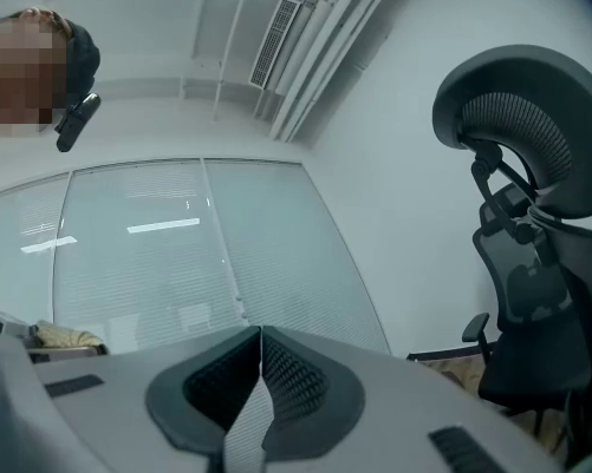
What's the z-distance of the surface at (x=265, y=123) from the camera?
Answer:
Roughly 2096 mm.
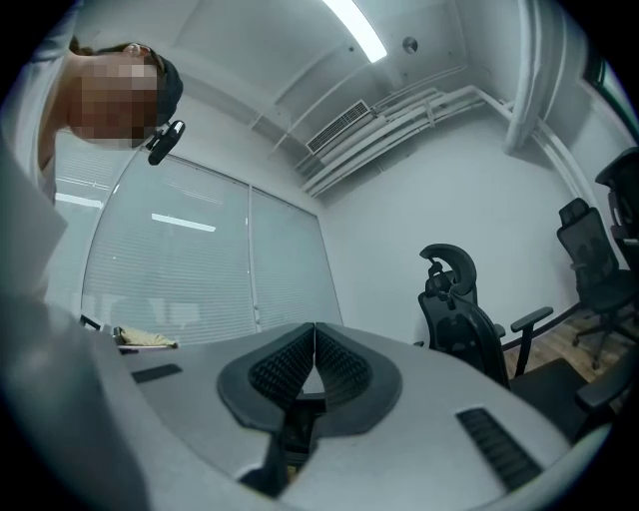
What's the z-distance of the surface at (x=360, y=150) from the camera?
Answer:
Roughly 1780 mm.
